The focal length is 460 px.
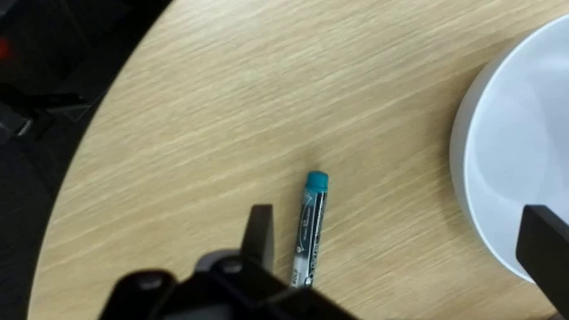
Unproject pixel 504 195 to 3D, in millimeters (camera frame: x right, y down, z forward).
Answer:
(153, 25, 308)

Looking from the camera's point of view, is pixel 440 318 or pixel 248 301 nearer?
pixel 248 301

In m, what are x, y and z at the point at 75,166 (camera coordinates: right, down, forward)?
(-0.128, 0.004, 0.288)

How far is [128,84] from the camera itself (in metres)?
0.28

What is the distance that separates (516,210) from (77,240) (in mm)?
293

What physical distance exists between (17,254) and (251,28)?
3.132ft

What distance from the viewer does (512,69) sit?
0.929ft

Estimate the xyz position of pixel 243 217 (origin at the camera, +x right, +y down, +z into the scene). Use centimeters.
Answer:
(-2.7, 3.8, 30.6)

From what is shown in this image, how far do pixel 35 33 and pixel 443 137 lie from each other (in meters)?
0.90

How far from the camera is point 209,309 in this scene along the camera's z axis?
112 millimetres

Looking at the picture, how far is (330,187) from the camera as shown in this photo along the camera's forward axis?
308mm

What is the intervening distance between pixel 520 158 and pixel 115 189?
10.62 inches

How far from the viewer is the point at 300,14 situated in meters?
0.28

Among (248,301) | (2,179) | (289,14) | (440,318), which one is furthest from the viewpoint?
(2,179)

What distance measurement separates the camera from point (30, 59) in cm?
94.3

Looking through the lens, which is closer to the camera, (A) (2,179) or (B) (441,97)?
(B) (441,97)

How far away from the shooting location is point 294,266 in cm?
29.8

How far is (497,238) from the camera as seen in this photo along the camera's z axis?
0.28 m

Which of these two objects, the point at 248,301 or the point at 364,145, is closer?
the point at 248,301

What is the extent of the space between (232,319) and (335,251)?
0.701ft

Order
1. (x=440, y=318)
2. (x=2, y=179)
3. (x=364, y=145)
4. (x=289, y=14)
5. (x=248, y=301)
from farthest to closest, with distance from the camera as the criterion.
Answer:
(x=2, y=179) > (x=440, y=318) > (x=364, y=145) > (x=289, y=14) > (x=248, y=301)

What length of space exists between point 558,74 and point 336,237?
0.18 meters

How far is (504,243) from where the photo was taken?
0.929ft
